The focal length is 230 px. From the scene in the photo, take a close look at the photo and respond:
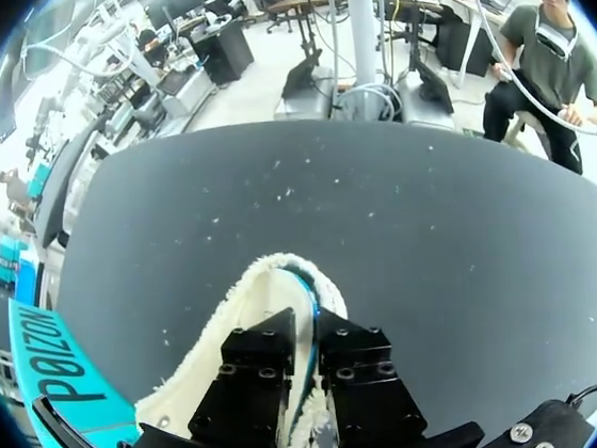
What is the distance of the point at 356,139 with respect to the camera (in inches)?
8.25

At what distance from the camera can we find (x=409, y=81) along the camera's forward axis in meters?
0.826

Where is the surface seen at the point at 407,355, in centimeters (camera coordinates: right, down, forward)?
(7.8, 9.4, 12.7)

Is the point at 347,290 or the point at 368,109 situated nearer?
the point at 347,290

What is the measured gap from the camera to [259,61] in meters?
1.827

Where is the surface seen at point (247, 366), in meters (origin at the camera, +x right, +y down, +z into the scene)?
(-0.019, 0.052, 0.070)

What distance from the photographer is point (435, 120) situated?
2.333ft

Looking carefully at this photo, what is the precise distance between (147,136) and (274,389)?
228.0 cm

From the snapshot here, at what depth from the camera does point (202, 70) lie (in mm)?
1517

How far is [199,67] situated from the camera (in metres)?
1.527

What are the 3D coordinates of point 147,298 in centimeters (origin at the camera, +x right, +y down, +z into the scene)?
(-16.7, 8.0, 19.8)

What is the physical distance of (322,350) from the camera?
7.5cm

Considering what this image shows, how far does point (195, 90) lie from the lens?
1.512 m

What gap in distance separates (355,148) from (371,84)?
2.564ft

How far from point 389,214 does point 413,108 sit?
0.850 metres

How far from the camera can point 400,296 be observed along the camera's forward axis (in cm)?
14.6

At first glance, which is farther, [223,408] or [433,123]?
[433,123]

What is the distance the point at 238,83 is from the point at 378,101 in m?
1.444

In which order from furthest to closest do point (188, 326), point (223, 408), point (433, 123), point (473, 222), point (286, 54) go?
point (286, 54) → point (433, 123) → point (188, 326) → point (473, 222) → point (223, 408)

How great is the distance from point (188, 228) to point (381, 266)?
18.9cm

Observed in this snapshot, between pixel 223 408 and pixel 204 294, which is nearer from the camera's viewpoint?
pixel 223 408

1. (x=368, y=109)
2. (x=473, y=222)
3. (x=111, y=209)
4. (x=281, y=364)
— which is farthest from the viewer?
(x=368, y=109)

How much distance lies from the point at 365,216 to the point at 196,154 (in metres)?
0.223
